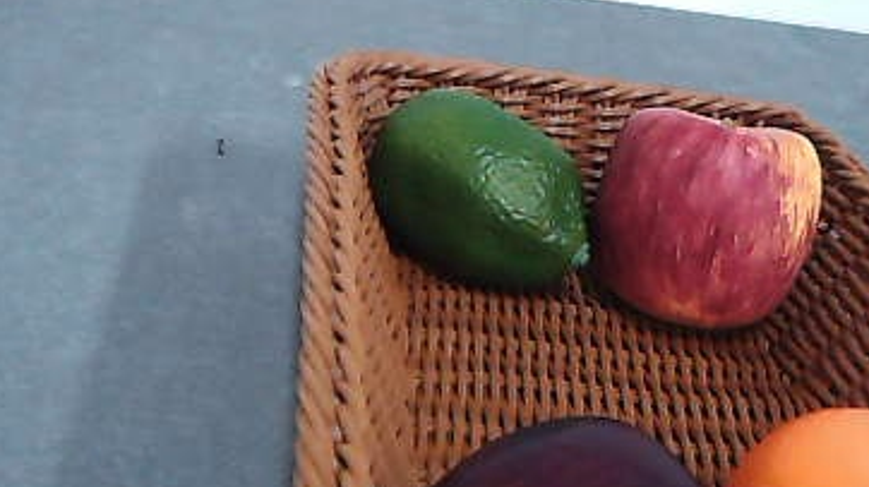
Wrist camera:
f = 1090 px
Input: Let me know the depth of the red apple seen at (709,202). Give it in centimeters.
Output: Approx. 34cm
Input: Does the red apple seen at (709,202) measure wider than 10cm across? Return a boolean.
Output: False
